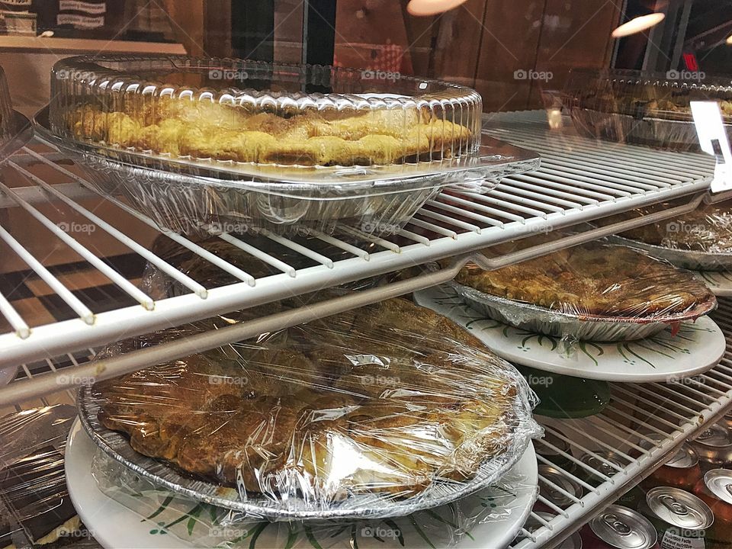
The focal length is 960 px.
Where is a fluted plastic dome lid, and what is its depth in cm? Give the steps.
Location: (261, 113)
Endpoints: (53, 97), (477, 125)
Size in pixels = sqrt((477 - 53)^2 + (125 - 97)^2) = 425 px
True size ≈ 25.6 cm
Distance from the camera = focal length * true size / size in pixels = 960 * 25.6 / 425 = 57.8 cm
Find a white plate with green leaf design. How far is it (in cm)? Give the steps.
Location: (588, 355)
Endpoints: (414, 298), (716, 362)
Size in pixels = sqrt((716 - 414)^2 + (362 - 298)^2) = 309 px
True size ≈ 24.3 cm
Distance from the camera = focal length * true size / size in pixels = 960 * 24.3 / 309 = 75.5 cm
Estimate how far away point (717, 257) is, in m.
0.919
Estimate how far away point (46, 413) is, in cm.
67.5
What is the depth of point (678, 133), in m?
0.915
